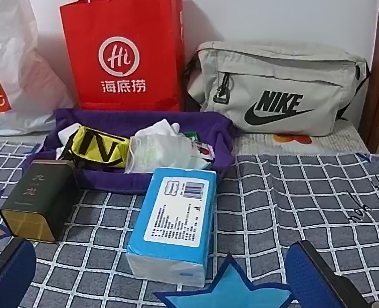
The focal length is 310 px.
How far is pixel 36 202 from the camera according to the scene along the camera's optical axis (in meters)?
0.378

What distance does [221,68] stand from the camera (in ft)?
1.939

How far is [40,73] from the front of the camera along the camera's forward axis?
22.78 inches

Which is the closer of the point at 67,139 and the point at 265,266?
the point at 265,266

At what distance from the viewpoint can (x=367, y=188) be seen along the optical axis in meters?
0.478

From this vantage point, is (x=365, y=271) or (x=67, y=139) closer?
(x=365, y=271)

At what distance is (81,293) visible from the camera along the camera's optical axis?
33.3cm

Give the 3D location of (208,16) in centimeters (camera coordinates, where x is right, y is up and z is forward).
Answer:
(4.6, 30.6, 64.2)

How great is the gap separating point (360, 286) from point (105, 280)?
0.326 metres

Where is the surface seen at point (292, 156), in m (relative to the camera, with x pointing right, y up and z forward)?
(0.193, -0.005, 0.560)

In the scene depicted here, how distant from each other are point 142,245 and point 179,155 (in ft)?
0.663

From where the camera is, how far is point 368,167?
1.701 feet

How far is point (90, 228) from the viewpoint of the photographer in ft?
1.376

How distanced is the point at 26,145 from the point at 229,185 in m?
0.431

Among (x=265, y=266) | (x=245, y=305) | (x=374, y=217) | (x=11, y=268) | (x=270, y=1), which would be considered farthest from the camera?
(x=270, y=1)

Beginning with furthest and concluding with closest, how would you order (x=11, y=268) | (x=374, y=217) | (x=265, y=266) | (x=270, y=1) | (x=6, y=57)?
(x=270, y=1) > (x=6, y=57) > (x=374, y=217) > (x=265, y=266) > (x=11, y=268)

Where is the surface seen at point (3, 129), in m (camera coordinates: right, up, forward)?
(-0.430, 0.056, 0.622)

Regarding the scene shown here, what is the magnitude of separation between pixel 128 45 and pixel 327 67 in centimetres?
40.0

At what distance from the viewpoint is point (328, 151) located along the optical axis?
0.574 m

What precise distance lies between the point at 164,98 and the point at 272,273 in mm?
411

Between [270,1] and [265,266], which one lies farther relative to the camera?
[270,1]

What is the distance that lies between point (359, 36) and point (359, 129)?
0.842 feet

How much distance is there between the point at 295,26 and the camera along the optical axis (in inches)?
25.15
